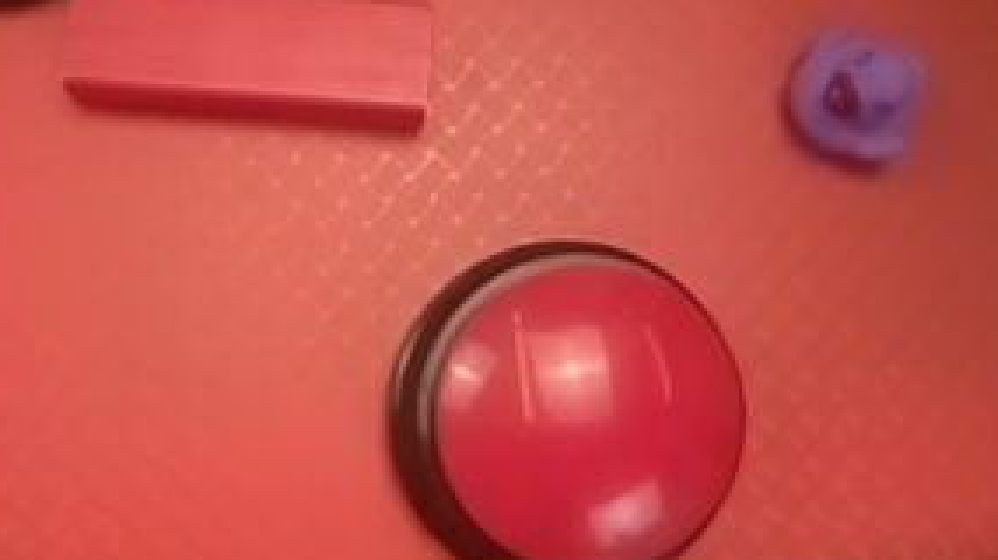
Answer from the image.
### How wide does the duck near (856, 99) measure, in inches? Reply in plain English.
From the image, the width of the duck near (856, 99) is estimated at 1.3 in.

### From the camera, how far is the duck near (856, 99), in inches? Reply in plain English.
The z-distance from the camera to the duck near (856, 99) is 11.5 in.

